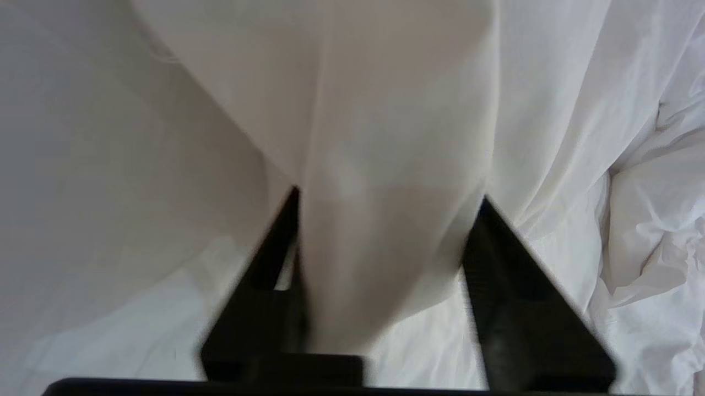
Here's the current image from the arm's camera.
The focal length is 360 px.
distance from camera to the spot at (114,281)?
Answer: 10.9 cm
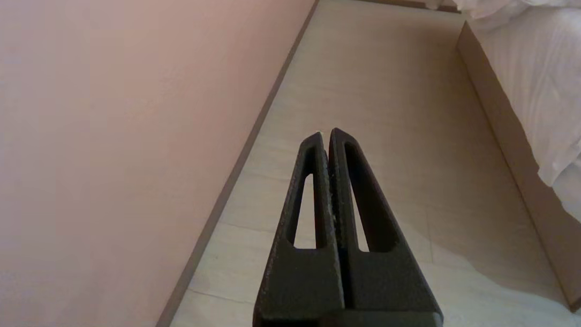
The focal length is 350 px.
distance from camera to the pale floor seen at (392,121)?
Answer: 128.3 cm
